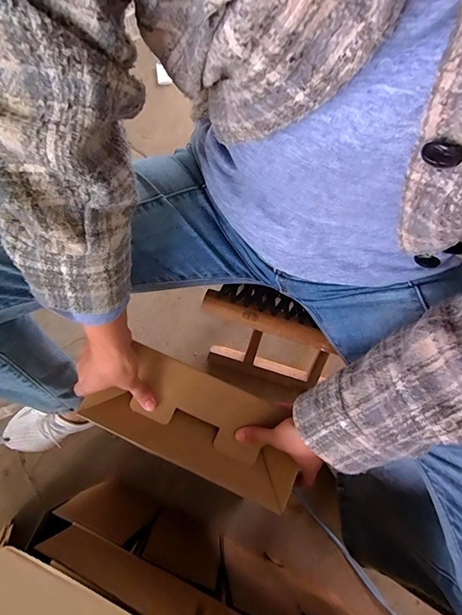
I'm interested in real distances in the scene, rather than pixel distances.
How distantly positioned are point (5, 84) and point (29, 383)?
0.376 m

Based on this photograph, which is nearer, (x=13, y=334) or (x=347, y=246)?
(x=347, y=246)

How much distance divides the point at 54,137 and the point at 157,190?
181mm

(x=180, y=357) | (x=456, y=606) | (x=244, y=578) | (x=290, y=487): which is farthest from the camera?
(x=180, y=357)

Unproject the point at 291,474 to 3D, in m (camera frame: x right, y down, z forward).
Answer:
(0.079, 0.216, 0.460)

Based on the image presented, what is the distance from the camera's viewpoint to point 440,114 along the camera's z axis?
0.167 m

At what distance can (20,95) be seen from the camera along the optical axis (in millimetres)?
227

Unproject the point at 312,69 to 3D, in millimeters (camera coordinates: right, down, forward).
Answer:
(42, -124, 185)

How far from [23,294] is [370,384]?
0.351 metres

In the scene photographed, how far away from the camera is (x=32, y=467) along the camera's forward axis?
0.723 m

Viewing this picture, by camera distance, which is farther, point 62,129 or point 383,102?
point 62,129

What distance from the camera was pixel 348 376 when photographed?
0.366 meters

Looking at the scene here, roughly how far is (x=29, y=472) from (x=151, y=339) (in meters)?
0.362

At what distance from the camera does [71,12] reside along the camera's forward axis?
0.197 m

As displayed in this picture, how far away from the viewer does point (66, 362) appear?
544 millimetres

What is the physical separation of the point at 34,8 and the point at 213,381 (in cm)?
42.2

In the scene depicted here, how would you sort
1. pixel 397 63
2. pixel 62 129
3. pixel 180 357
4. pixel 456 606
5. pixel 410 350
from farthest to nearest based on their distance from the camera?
1. pixel 180 357
2. pixel 456 606
3. pixel 410 350
4. pixel 62 129
5. pixel 397 63

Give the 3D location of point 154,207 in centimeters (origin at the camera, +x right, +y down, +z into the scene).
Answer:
(-8.5, -11.2, 39.9)

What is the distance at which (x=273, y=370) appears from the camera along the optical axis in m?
0.823

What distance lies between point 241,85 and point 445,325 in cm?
24.8

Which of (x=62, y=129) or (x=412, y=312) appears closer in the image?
(x=62, y=129)

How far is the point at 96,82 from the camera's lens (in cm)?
22.1

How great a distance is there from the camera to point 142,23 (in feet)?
0.780
